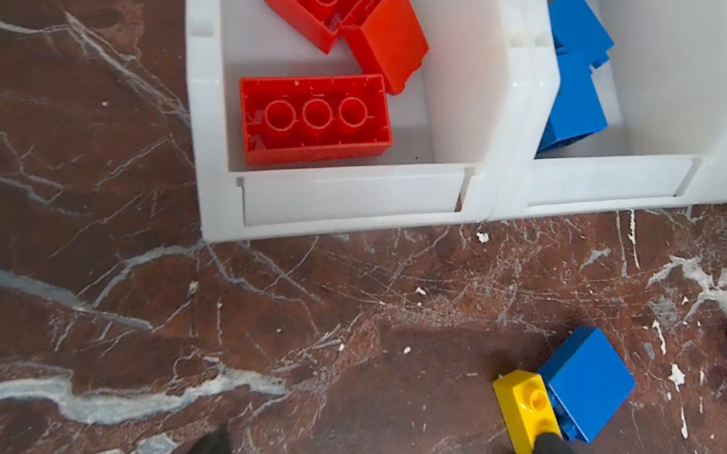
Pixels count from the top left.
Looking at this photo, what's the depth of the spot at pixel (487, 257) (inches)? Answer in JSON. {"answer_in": 9.9}
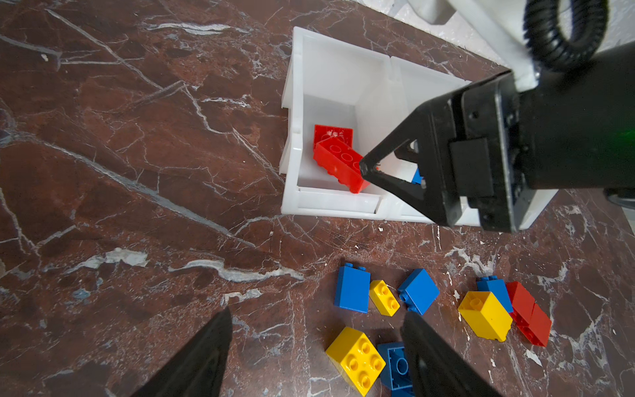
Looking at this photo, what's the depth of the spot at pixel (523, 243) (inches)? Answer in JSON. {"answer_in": 14.1}
